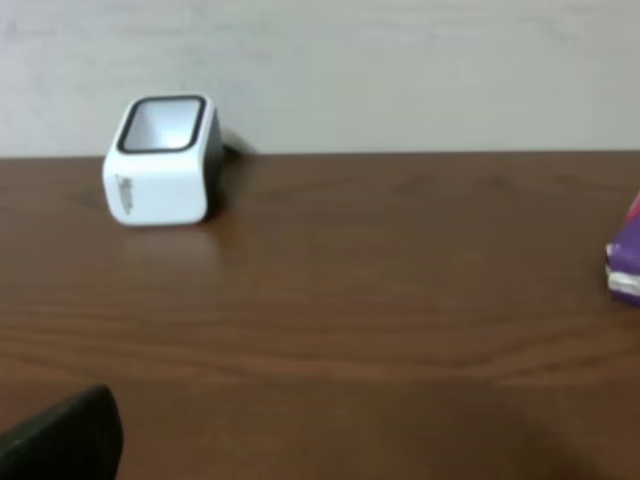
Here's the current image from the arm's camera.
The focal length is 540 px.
Input: I want to know how far the pale wall at column 386, row 22 is from the scanner at column 162, row 160.
Output: 25.8 centimetres
Input: How long would a straight line from the spot at column 527, row 268 to the spot at column 434, row 50 be?
Output: 26.1 centimetres
Input: Does the spot at column 43, row 348 or the pale wall at column 386, row 22 sit farther from the camera?
Output: The pale wall at column 386, row 22
